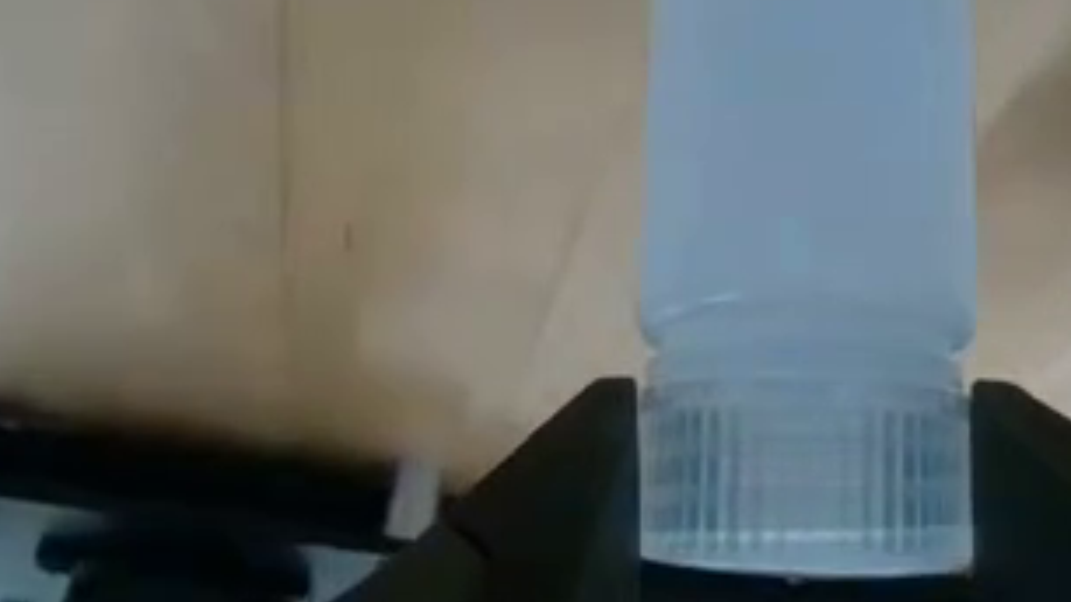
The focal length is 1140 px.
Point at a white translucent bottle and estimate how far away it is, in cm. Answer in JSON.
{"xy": [810, 208], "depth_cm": 10.4}
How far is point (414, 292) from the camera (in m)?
0.21
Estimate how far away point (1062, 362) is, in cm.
21.6
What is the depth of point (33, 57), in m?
0.16
